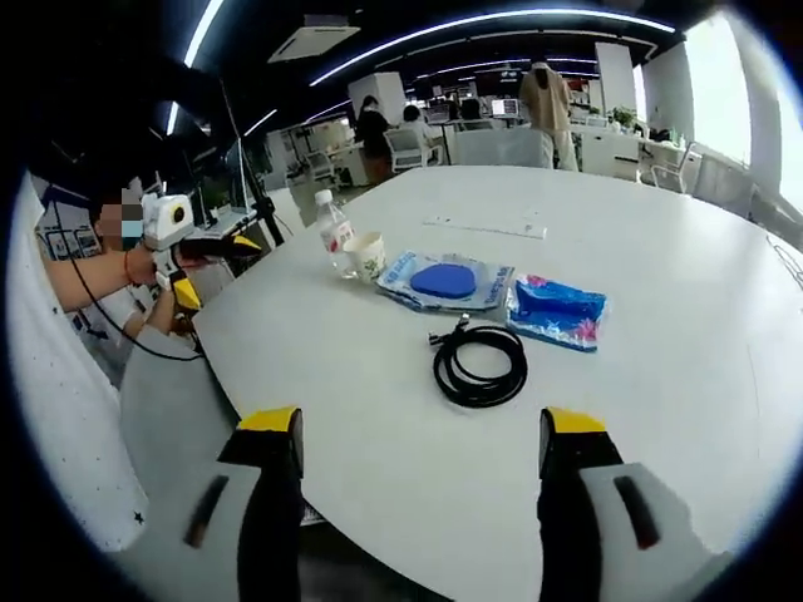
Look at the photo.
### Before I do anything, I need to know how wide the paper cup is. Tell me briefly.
The estimated width of the paper cup is 5.8 centimeters.

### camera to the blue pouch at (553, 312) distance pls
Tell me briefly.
The blue pouch at (553, 312) has a depth from the camera of 31.7 centimeters.

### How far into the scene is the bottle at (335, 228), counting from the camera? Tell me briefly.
From the viewpoint of this photo, the bottle at (335, 228) is 44.5 centimeters away.

